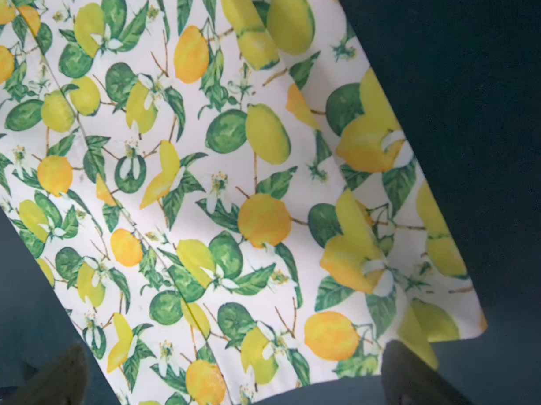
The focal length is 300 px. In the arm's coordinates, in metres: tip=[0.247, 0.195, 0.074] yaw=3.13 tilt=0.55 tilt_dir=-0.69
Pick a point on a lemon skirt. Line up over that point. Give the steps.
Lemon skirt: pixel (146, 79)
Going straight down, the gripper lands at: (271, 294)
Error right in the image: about -0.069 m
Error up in the image: about 0.097 m
Image right, in the arm's axes = (cos(yaw), sin(yaw)) = (cos(3.13), sin(3.13)) = (-1.000, 0.012)
Image up, in the arm's axes = (-sin(yaw), cos(yaw)) = (-0.012, -1.000)
Move = error right * image right + error up * image up = -0.069 * (-1.000, 0.012) + 0.097 * (-0.012, -1.000) = (0.068, -0.098) m
Target = tip + move = (0.247, 0.195) + (0.068, -0.098) = (0.315, 0.097) m
Distance to move = sqrt(0.068^2 + (-0.098)^2) = 0.119 m
Lined up before the move (within 0.02 m)? 0.119 >= 0.02, so no
